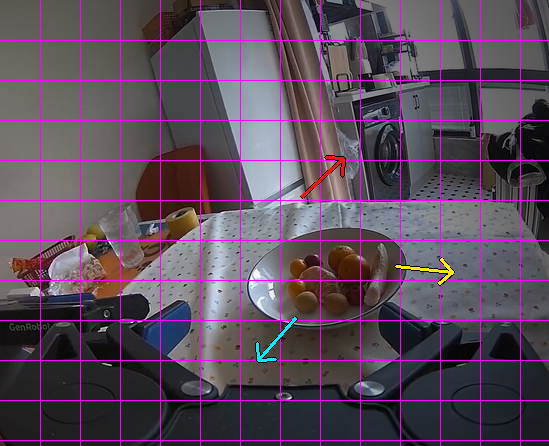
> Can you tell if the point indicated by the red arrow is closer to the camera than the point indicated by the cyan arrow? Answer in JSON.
{"estimate": false}
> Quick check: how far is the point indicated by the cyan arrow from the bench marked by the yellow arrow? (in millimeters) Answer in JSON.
{"estimate_mm": 272}
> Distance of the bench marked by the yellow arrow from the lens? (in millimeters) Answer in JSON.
{"estimate_mm": 336}
